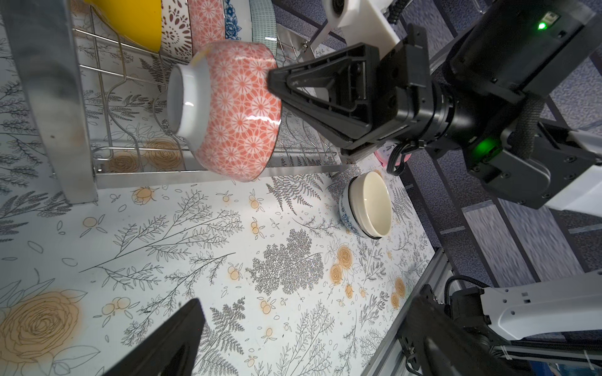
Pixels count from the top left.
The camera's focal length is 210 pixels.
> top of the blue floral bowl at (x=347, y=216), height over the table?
around 51 millimetres
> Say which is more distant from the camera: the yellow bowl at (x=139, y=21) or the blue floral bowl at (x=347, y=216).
the blue floral bowl
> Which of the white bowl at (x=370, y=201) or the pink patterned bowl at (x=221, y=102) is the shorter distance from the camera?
the pink patterned bowl
